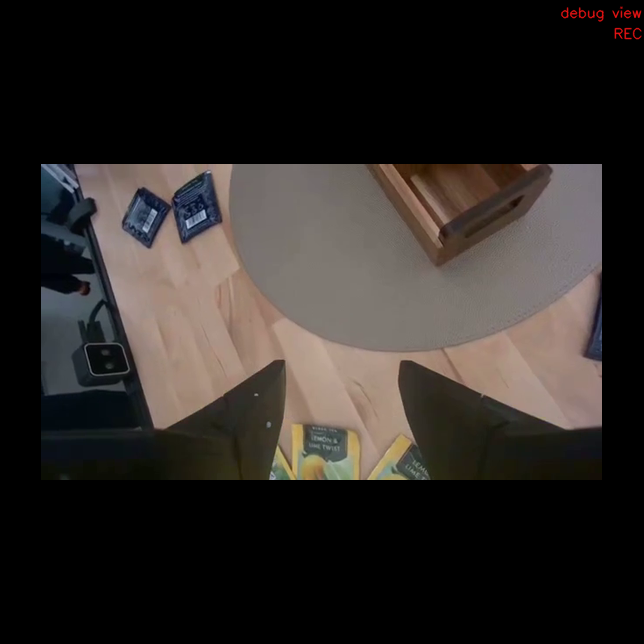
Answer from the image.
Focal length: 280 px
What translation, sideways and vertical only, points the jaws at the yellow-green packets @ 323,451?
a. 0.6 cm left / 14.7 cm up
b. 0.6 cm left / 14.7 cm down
b. 0.6 cm left / 14.7 cm down
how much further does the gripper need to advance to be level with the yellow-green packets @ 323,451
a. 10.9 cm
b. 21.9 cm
a. 10.9 cm
